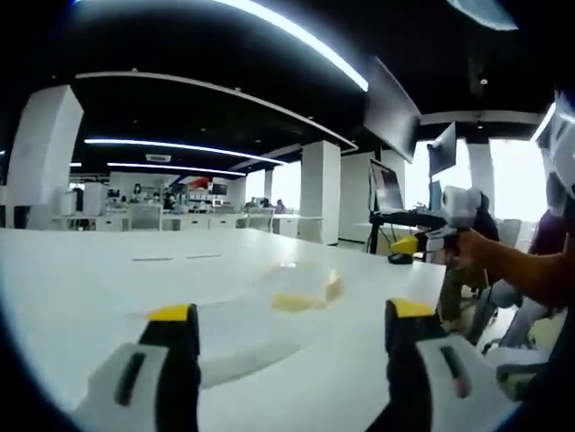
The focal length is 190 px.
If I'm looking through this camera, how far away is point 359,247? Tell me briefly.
The depth is 4.3m.
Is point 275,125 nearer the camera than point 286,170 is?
Yes.
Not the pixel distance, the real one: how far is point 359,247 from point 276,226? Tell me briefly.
I get 2.2m.
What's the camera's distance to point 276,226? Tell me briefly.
Estimated at 3.2m.
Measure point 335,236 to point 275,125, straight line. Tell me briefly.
It comes to 3.0m.
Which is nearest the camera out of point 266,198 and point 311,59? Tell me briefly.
Pretty sure it's point 311,59.
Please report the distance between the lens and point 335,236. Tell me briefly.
I'd estimate 4.8m.
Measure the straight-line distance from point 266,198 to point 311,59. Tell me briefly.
About 4.2m.
